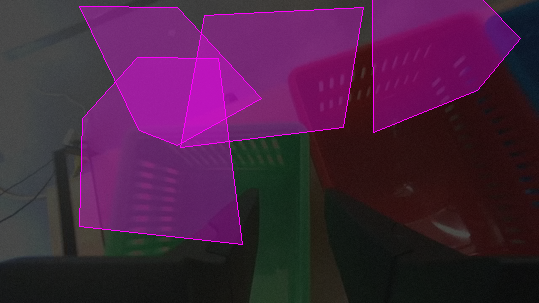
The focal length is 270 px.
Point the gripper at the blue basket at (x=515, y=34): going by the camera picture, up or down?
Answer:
up
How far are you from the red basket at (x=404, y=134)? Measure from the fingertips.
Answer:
13.8 centimeters
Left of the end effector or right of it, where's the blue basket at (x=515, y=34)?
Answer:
right
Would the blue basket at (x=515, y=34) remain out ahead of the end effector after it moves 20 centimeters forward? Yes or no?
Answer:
no
